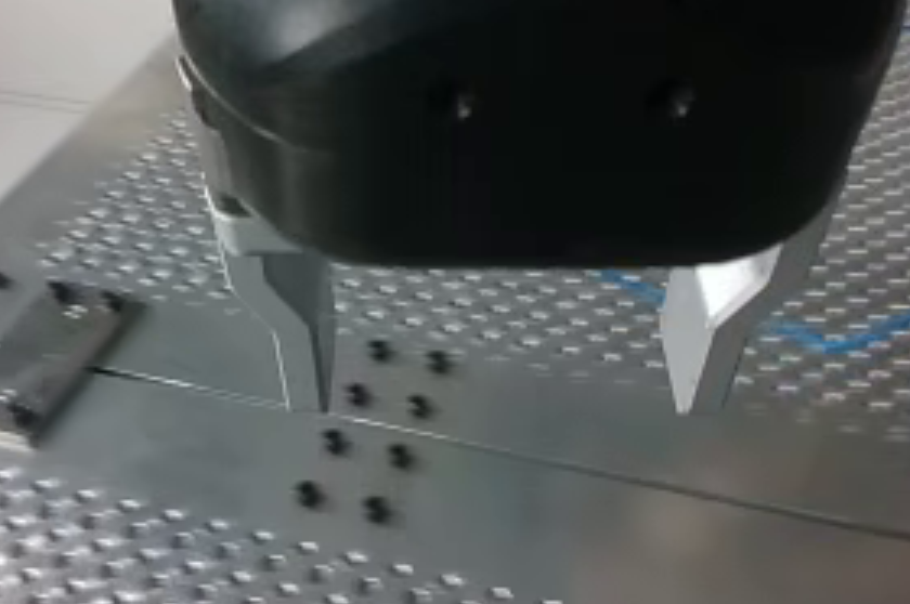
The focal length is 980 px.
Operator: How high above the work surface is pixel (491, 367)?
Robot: 0.0 centimetres
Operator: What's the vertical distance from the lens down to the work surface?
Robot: 33.5 centimetres
